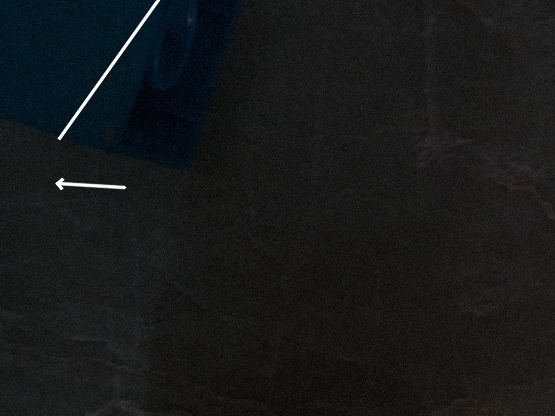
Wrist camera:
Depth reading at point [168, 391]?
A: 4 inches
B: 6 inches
A
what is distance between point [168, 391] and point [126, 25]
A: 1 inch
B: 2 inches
B
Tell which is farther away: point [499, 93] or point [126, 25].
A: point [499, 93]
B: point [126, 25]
A
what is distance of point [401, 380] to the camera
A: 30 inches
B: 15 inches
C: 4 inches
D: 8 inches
C
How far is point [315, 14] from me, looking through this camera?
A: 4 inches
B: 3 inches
A
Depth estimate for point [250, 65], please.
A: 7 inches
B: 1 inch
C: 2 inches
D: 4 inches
D
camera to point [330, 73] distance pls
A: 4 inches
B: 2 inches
A
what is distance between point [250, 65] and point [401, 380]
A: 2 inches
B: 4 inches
A
